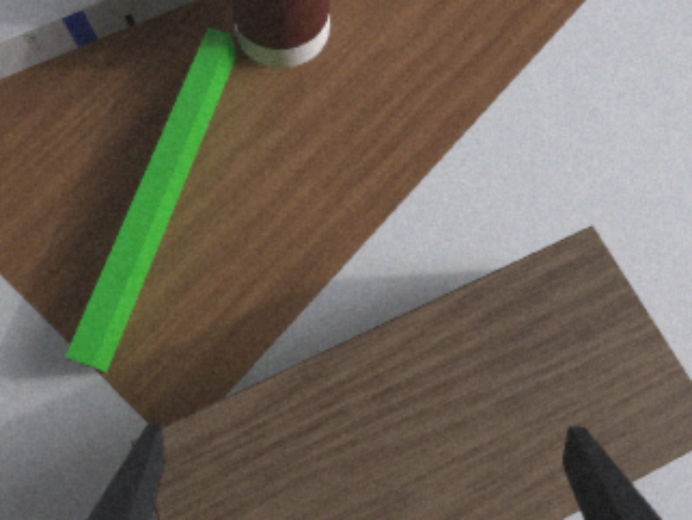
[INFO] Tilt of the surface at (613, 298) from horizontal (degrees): 0
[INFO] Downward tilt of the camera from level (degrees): 74
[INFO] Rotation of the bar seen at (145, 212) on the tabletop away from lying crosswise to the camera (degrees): 73
